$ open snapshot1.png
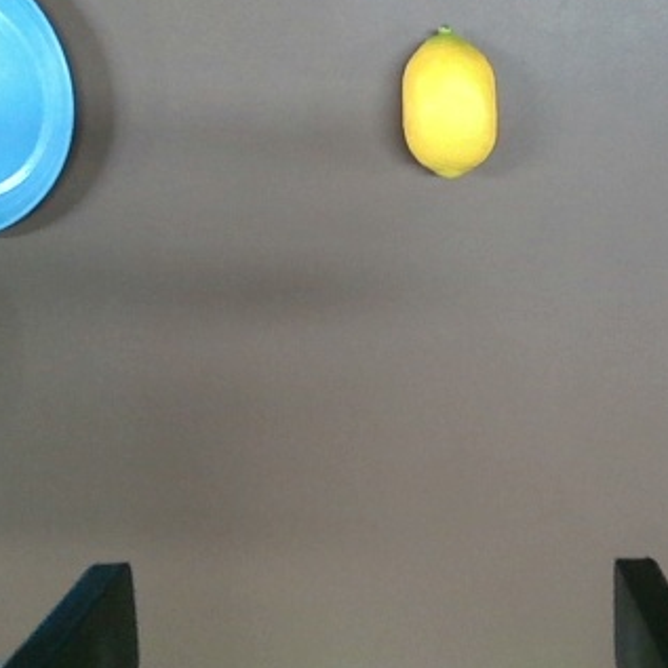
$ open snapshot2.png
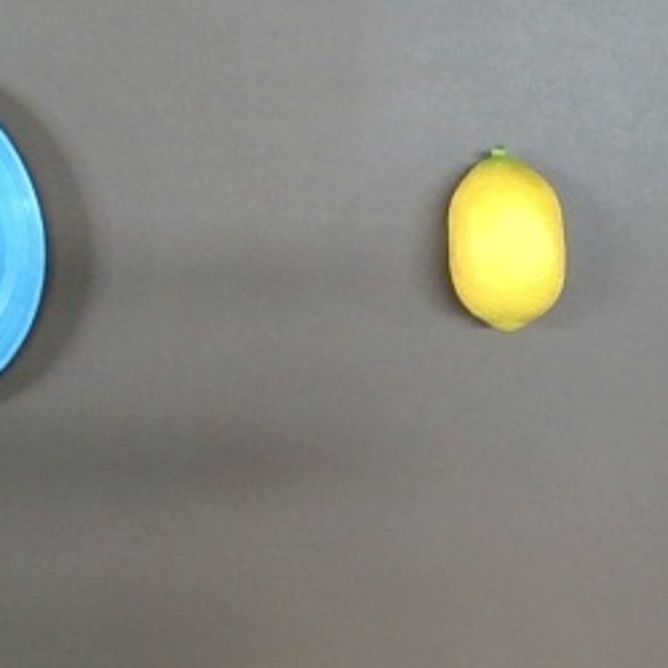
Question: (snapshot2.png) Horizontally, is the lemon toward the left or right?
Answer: right

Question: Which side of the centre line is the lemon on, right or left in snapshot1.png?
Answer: right

